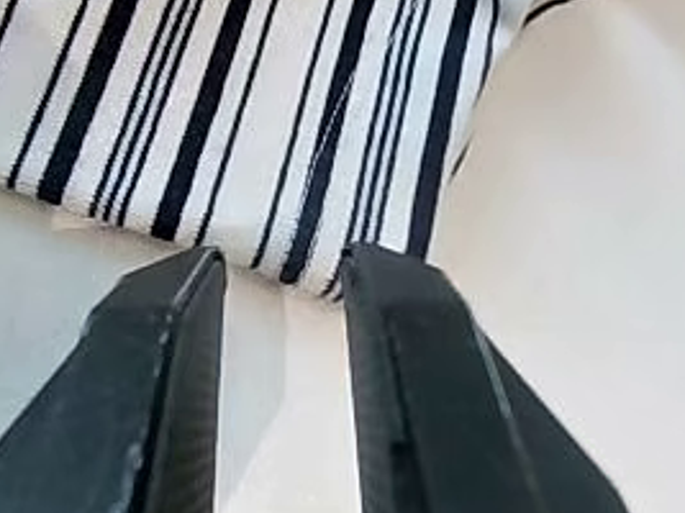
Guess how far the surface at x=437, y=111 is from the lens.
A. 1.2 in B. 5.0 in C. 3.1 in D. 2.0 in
B
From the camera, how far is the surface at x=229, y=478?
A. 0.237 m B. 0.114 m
B
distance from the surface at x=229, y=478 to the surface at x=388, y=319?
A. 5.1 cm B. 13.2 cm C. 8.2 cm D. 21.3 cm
A
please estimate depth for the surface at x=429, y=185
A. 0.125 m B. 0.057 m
A
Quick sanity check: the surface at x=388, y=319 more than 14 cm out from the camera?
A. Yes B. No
B
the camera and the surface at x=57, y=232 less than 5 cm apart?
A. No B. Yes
A
